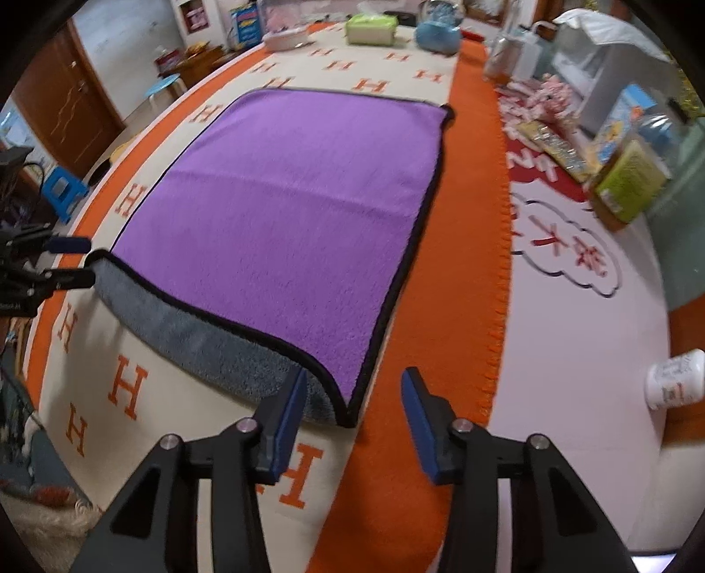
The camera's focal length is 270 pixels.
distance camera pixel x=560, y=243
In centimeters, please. 19.7 centimetres
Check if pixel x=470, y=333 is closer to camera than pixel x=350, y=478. no
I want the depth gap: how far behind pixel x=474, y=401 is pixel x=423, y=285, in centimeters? 2.8 centimetres
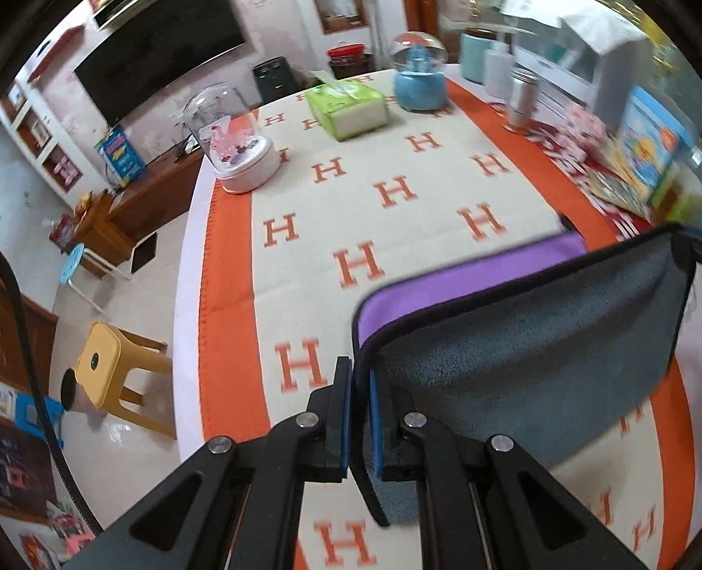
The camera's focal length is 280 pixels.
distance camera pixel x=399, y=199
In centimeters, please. 32.7 centimetres
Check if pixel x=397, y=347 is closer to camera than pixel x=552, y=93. yes
